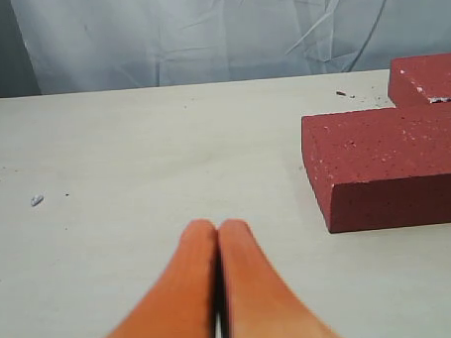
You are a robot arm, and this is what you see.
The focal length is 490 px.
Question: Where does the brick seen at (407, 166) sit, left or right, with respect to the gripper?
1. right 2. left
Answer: 1

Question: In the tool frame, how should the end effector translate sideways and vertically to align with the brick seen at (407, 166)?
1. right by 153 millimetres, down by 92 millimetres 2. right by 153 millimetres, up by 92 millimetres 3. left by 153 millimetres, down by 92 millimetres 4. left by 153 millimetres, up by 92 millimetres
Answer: 1

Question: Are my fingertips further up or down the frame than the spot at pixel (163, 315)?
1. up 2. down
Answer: 1

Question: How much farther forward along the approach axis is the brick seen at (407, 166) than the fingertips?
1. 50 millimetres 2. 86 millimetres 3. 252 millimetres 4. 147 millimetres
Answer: 3

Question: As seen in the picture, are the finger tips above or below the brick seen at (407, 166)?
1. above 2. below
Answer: 2

